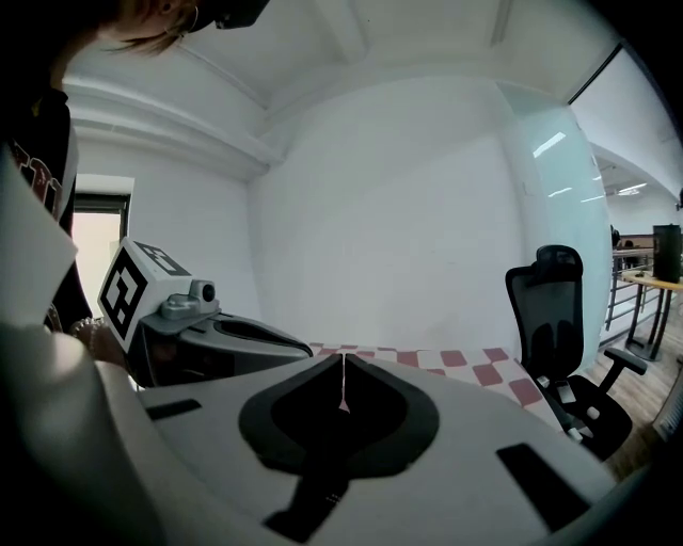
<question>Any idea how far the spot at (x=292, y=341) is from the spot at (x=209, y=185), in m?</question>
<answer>~1.771 m.</answer>
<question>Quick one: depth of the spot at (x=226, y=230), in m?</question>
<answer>~1.318 m.</answer>
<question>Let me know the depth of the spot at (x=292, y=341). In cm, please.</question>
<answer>~13.5 cm.</answer>
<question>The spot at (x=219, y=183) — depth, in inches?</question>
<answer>~47.7 in.</answer>
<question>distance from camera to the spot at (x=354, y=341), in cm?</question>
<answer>~121.2 cm.</answer>
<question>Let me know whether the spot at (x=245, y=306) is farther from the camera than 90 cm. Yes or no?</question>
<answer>Yes.</answer>
